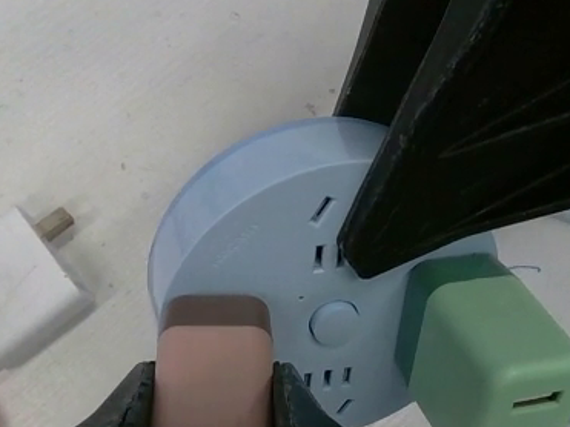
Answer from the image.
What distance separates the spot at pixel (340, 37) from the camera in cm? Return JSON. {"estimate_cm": 33.1}
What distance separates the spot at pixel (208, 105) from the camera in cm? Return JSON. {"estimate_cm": 31.4}
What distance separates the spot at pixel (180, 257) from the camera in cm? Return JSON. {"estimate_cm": 14.5}
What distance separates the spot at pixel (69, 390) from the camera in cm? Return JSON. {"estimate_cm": 27.3}
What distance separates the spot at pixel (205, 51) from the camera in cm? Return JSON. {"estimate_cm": 32.1}
